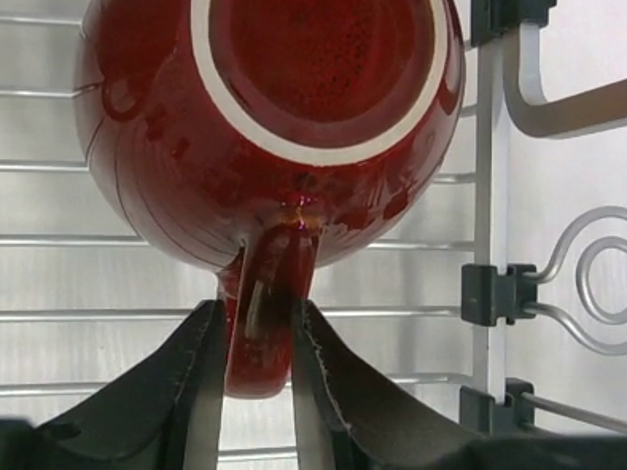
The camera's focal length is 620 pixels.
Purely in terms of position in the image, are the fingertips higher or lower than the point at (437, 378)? higher
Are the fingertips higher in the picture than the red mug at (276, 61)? no
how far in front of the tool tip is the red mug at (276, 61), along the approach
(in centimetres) 2.8 cm
